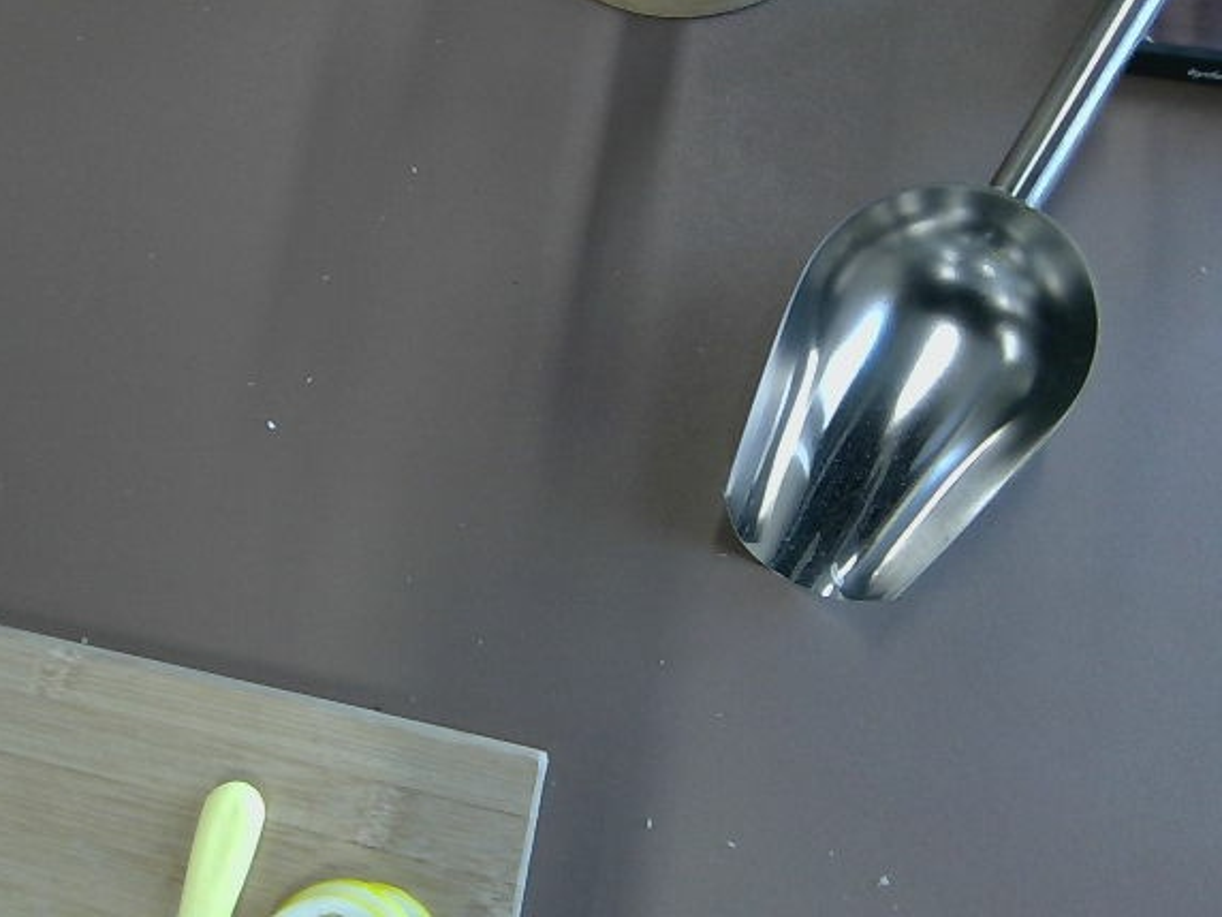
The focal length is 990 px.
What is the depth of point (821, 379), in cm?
34.5
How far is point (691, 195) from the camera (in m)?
0.391
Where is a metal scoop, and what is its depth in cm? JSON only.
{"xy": [930, 360], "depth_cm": 34.3}
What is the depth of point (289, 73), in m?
0.423
